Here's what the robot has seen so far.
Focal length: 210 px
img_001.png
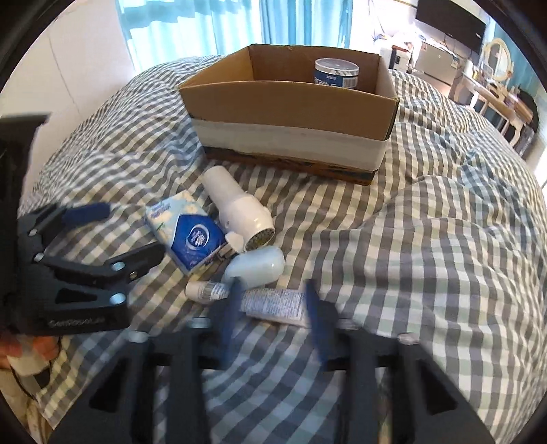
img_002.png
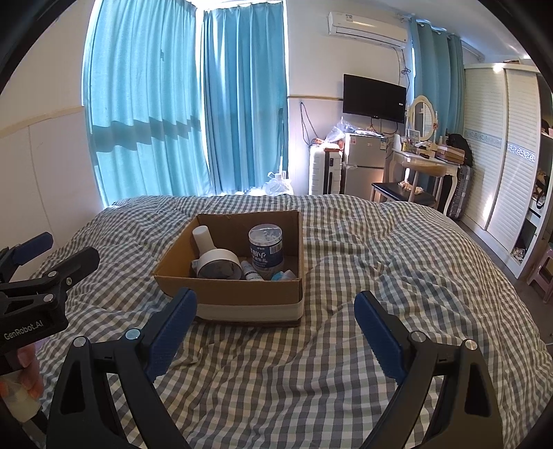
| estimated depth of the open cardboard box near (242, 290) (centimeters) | 26.5 |
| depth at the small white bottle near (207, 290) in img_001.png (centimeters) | 17.0 |
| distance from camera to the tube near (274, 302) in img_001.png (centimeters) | 15.4 |
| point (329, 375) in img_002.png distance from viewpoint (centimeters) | 20.1 |
